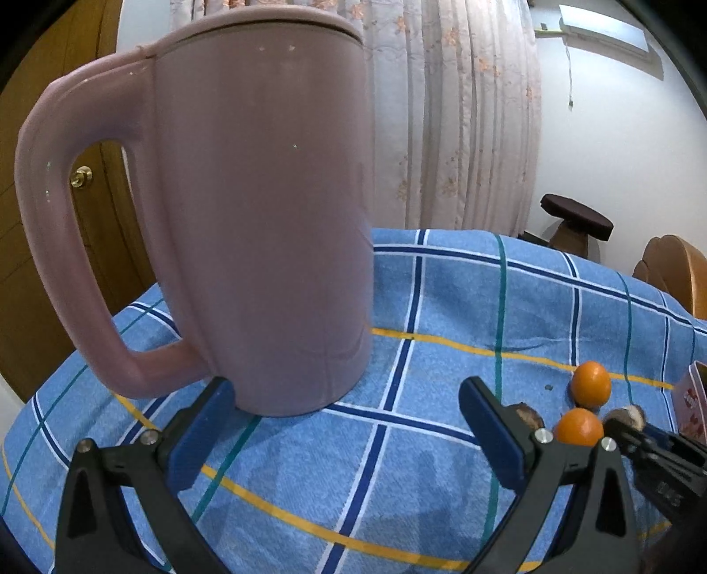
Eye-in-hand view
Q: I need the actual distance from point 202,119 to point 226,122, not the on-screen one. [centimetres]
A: Around 0.9 centimetres
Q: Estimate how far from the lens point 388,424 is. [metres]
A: Around 0.151 metres
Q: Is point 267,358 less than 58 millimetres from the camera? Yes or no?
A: No
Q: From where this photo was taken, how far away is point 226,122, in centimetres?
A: Around 6.9 centimetres
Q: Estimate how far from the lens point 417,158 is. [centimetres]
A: Around 97.6 centimetres
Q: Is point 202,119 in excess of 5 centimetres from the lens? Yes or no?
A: Yes
